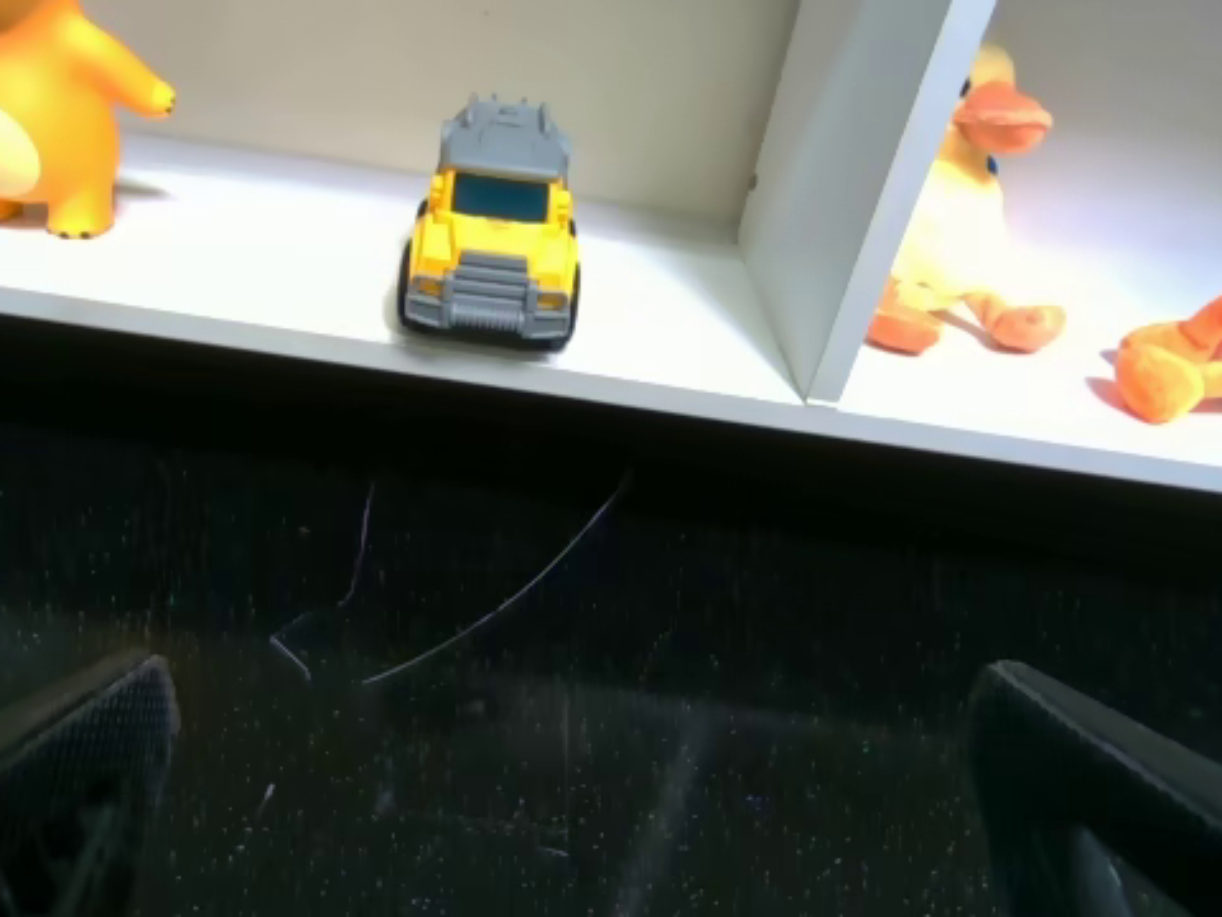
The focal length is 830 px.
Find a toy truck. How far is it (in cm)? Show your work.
Pixel: (490, 284)
Endpoints: (422, 209), (573, 231)
Apparent span = √((573 - 422)² + (231 - 209)²) = 153 px
True span ≈ 5.1 cm
Distance = focal length · true span / apparent span = 830 · 5.1 / 153 = 27.7 cm
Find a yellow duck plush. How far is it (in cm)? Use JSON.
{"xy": [953, 258], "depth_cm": 34.6}
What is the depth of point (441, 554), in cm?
34.5
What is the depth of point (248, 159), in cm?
43.5
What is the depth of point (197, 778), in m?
0.247
